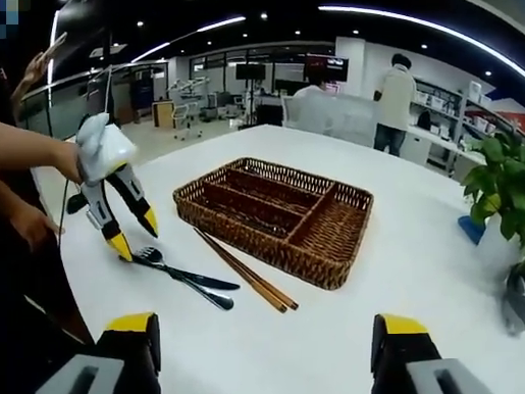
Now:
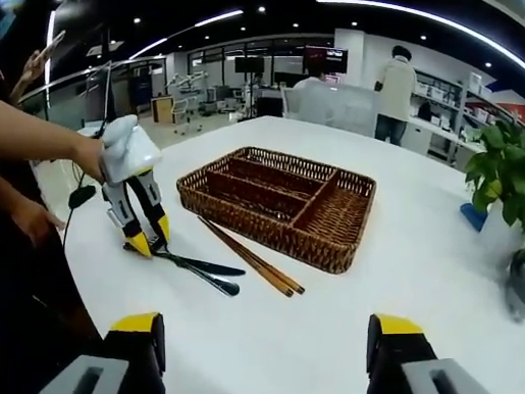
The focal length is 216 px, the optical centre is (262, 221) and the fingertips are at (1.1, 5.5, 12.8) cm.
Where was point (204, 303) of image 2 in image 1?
[198, 316]
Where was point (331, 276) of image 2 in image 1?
[326, 292]
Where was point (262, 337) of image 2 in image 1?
[255, 351]
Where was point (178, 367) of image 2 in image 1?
[174, 376]
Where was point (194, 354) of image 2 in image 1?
[189, 362]
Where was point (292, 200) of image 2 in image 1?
[288, 214]
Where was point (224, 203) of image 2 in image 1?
[220, 216]
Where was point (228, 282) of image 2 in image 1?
[223, 296]
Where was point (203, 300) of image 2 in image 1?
[197, 313]
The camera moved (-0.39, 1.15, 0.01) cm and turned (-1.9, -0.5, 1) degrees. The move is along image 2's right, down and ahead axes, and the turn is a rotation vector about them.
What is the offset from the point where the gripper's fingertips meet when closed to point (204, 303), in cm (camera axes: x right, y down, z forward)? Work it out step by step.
Same point in image 1: (198, 316)
Lens distortion: too large to triangulate
Estimated depth ≈ 25.6 cm
Right of the camera ≈ -7.5 cm
Down from the camera ≈ 10.6 cm
Offset = (right, down, depth) - fingertips = (-7.5, 10.6, 25.6) - (1.1, 5.5, 12.8) = (-8.6, 5.1, 12.8) cm
If I closed now, would that point be between the fingertips? no
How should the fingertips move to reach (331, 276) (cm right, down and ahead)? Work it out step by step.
Same point in image 1: (326, 292)
Lens distortion: small
Corrected for the turn = (326, 292) rotated by (1.9, 0.5, -1) degrees = (329, 283)
Parallax in y = 283 - 276 = 7 px, too small to triangulate
Estimated depth ≈ 29.2 cm
Right of the camera ≈ 9.9 cm
Down from the camera ≈ 7.8 cm
Offset = (right, down, depth) - fingertips = (9.9, 7.8, 29.2) - (1.1, 5.5, 12.8) = (8.8, 2.3, 16.4) cm
If I closed now, would that point be between the fingertips? no
